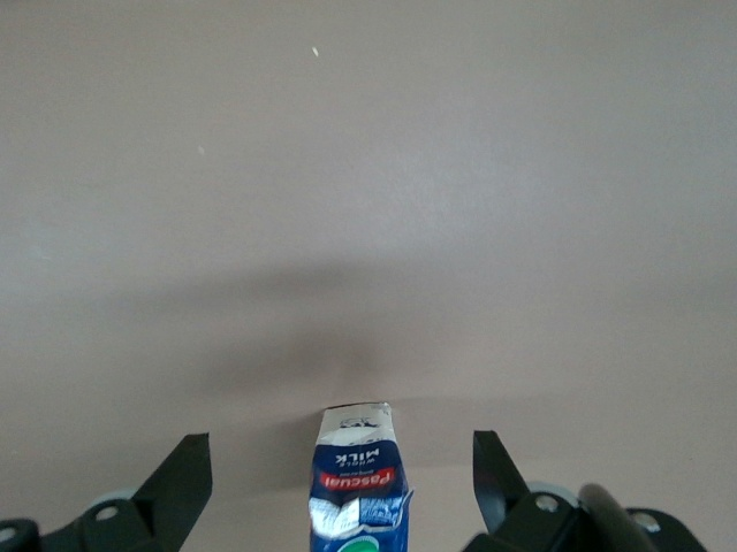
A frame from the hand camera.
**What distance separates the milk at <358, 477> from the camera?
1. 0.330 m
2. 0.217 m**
1. 0.330 m

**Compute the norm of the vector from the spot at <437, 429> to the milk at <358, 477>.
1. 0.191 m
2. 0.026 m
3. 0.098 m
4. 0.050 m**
1. 0.191 m

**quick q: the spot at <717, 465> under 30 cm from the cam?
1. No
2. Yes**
1. No

